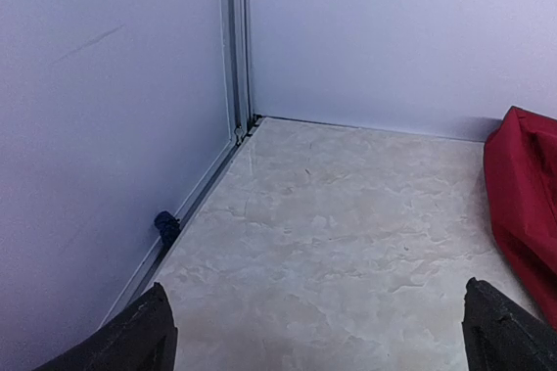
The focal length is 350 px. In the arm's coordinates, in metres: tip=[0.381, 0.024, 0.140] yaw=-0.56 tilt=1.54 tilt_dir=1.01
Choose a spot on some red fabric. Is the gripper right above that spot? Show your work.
Red fabric: pixel (555, 175)
Where the gripper would land: below the image
Error right in the image ~ 0.268 m
Error up in the image ~ 0.200 m
Image right, in the arm's axes = (cos(yaw), sin(yaw)) = (cos(-0.56), sin(-0.56)) = (0.847, -0.531)
Image up, in the arm's axes = (-sin(yaw), cos(yaw)) = (0.531, 0.847)
Move = error right * image right + error up * image up = 0.268 * (0.847, -0.531) + 0.200 * (0.531, 0.847) = (0.333, 0.027) m
New position = tip + move = (0.381, 0.024) + (0.333, 0.027) = (0.714, 0.051) m
Length of the move = sqrt(0.333**2 + 0.027**2) = 0.334 m
Lined up (within 0.02 m)? 0.334 >= 0.02, so no
